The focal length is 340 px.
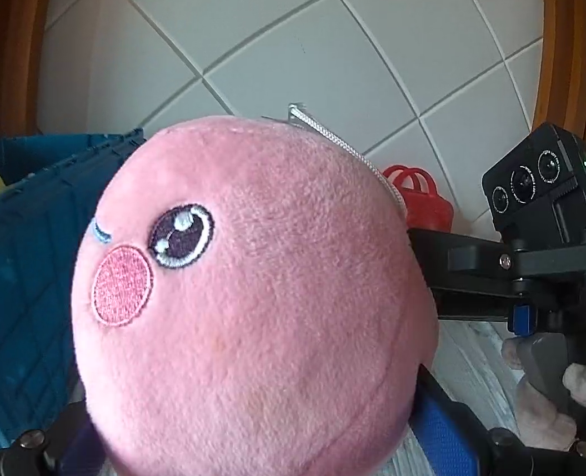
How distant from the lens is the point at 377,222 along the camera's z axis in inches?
3.94

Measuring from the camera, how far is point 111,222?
9.2cm

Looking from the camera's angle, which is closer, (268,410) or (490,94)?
(268,410)

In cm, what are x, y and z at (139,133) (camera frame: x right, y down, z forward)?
(-28.7, -20.8, 59.2)

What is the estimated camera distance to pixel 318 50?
78.3 centimetres

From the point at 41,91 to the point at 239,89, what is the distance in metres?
0.533

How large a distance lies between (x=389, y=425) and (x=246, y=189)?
78 mm

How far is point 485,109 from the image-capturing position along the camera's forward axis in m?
0.911

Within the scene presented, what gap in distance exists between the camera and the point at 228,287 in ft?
0.268

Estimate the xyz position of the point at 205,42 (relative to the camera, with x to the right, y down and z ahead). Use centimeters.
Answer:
(-19.9, -48.5, 72.6)

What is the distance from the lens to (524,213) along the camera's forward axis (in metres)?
0.155

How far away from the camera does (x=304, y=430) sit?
0.248ft

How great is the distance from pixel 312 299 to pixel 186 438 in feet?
0.157

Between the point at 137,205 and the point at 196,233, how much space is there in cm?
2.2

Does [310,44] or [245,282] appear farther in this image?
[310,44]

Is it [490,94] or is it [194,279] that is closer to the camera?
[194,279]

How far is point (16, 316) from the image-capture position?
0.673 ft

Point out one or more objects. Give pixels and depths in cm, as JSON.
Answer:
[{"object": "red container", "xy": [420, 195], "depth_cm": 84.6}, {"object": "round pink plush toy", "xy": [252, 317], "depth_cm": 8.0}]
